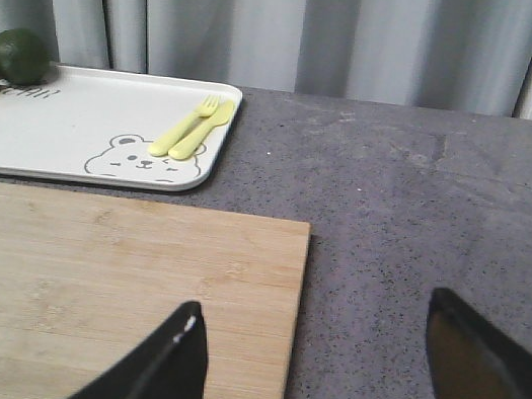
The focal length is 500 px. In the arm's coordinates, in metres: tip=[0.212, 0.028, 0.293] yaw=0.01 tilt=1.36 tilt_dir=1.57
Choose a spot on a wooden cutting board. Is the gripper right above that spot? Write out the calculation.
Wooden cutting board: at (89, 270)
Where the gripper would land: below the picture
Gap right in the picture ~ -0.158 m
Gap up in the picture ~ 0.200 m
Picture right, in the arm's axes = (cos(yaw), sin(yaw)) = (cos(0.01), sin(0.01)) = (1.000, 0.010)
Picture up, in the arm's axes = (-sin(yaw), cos(yaw)) = (-0.010, 1.000)
Move = gap right * picture right + gap up * picture up = -0.158 * (1.000, 0.010) + 0.200 * (-0.010, 1.000) = (-0.160, 0.198) m
Goal = tip + move = (0.212, 0.028) + (-0.160, 0.198) = (0.052, 0.226) m
Length of the move = sqrt((-0.160)**2 + 0.198**2) = 0.255 m
Lined up (within 0.02 m)? 0.255 >= 0.02, so no
